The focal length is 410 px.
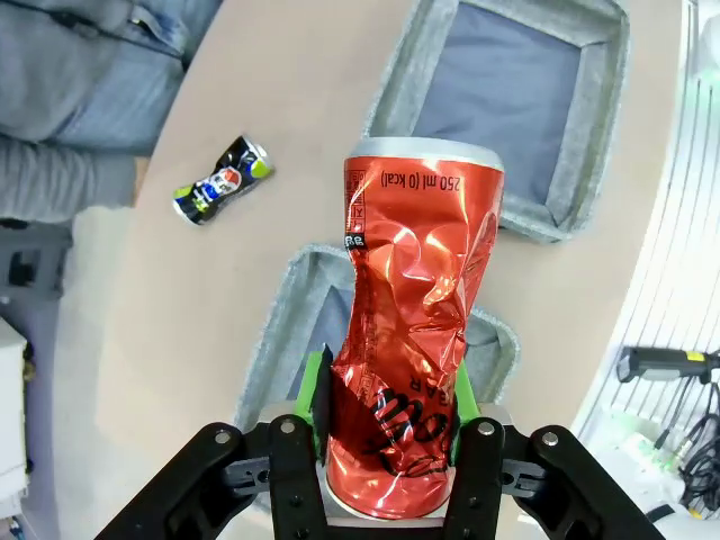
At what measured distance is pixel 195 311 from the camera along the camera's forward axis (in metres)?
0.468

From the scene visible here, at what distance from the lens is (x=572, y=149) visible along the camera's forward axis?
0.374 m

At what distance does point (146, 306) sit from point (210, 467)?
46.3 centimetres

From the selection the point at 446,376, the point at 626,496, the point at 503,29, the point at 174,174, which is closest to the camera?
the point at 626,496

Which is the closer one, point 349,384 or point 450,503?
point 450,503

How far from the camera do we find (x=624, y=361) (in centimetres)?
50.3

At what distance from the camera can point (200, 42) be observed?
0.489 m

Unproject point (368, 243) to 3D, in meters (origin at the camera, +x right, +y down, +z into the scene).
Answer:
(0.001, -0.009, 0.119)

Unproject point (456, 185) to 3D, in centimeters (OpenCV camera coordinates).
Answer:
(2.5, -2.5, 10.9)

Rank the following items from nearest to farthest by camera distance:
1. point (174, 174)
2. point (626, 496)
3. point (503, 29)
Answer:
point (626, 496) → point (503, 29) → point (174, 174)

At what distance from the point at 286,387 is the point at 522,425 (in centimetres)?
26.2

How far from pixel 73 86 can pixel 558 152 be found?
56.9cm

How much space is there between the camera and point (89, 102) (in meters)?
0.412

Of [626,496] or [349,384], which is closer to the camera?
[626,496]

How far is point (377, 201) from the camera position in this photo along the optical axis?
0.379ft

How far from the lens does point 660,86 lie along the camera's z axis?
1.168ft

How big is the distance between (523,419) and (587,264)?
179mm

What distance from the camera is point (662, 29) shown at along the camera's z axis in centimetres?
34.7

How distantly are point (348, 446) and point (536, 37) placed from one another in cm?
45.3

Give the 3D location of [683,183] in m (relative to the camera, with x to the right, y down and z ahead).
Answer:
(0.493, -0.142, 0.484)

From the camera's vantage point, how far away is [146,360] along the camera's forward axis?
1.598ft

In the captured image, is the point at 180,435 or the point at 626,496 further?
the point at 180,435

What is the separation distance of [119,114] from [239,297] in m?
0.320
